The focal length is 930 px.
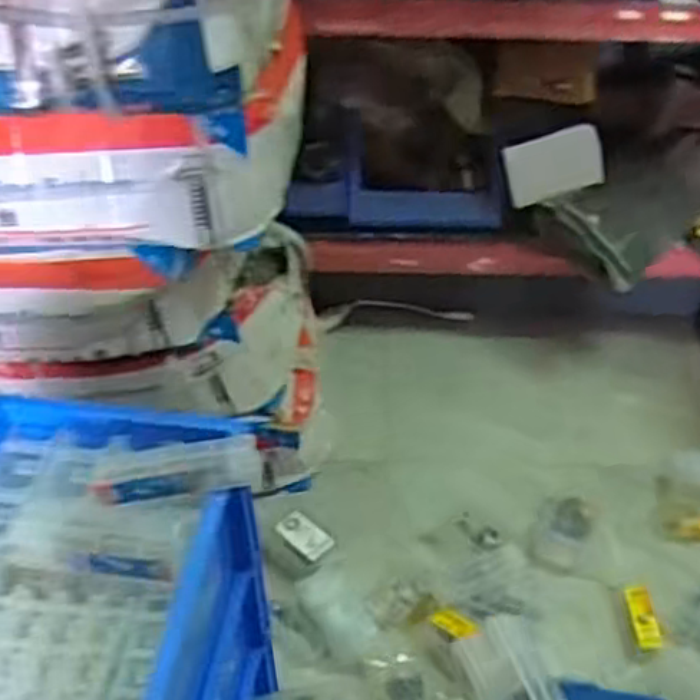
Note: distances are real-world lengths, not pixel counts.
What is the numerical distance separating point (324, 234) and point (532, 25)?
37.0 cm

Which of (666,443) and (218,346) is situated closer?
(218,346)

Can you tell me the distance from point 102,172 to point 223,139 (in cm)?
11.0

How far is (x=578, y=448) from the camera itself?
1180mm

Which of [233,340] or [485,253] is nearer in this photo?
[233,340]

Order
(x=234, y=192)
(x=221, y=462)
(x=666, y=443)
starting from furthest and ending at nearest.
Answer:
(x=666, y=443) > (x=234, y=192) > (x=221, y=462)

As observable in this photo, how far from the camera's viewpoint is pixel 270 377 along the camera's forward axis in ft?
3.531

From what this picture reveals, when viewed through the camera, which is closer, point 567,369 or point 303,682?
point 303,682

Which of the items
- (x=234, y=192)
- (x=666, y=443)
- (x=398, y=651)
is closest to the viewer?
(x=234, y=192)

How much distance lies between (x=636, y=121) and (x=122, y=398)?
0.749m

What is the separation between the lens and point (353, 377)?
4.096 feet

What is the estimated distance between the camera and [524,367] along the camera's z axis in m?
1.259

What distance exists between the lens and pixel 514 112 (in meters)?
1.157

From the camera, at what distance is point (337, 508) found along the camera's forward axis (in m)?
1.131

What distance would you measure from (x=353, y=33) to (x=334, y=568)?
0.634 meters

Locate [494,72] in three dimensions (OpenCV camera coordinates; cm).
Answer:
(17.6, -33.8, 114.1)

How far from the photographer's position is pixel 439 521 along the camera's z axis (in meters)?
1.116

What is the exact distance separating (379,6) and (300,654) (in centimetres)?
75.4

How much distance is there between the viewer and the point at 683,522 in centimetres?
106.8

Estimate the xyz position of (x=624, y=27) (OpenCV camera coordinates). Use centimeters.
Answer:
(32.9, -38.5, 111.8)

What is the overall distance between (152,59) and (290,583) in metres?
0.574

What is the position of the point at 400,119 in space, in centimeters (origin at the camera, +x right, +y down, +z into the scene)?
(6.5, -29.1, 119.0)

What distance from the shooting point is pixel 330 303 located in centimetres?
129.1
